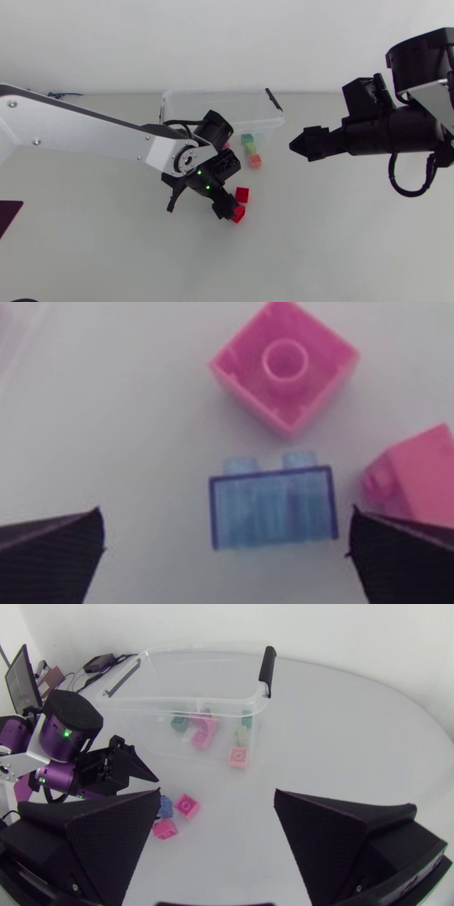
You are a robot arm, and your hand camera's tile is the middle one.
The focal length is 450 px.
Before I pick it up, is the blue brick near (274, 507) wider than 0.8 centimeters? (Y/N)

Y

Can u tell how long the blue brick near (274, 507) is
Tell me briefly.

Around 3.1 centimeters long.

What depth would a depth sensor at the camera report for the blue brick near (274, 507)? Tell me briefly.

Estimated at 11.1 centimeters.

